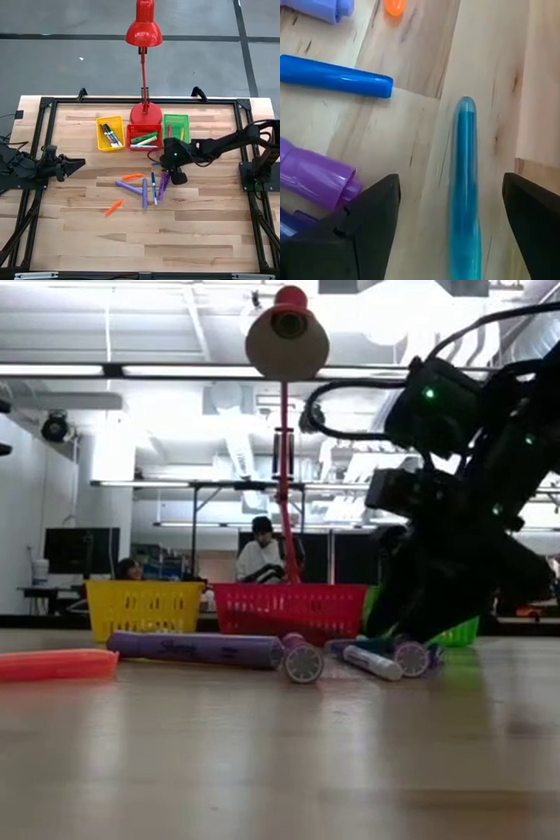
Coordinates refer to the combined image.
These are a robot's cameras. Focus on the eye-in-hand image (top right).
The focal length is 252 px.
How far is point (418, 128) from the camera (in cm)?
11.2
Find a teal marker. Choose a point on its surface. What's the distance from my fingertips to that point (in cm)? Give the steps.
Where the fingertips would meet: pixel (455, 181), depth ≈ 10.9 cm
Teal marker: pixel (466, 187), depth ≈ 10.0 cm
Forward = object depth - fingertip depth = 10.0 - 10.9 = -0.9 cm
Right of the fingertips ≈ 0.4 cm
Down from the fingertips ≈ 0.1 cm
Distance = √(forward² + right² + down²) = √((-0.9)² + 0.4² + 0.1²) = 1.0 cm
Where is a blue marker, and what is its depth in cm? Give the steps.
Location: (294, 68)
Opposite edges: (281, 81), (286, 54)
Apparent size = √((286 - 281)² + (81 - 54)²) = 27 px
Actual size ≈ 1.0 cm
Distance from the camera = focal length × actual size / apparent size = 252 × 1.0 / 27 = 9.3 cm
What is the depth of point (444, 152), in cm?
11.3
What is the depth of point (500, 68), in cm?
13.0
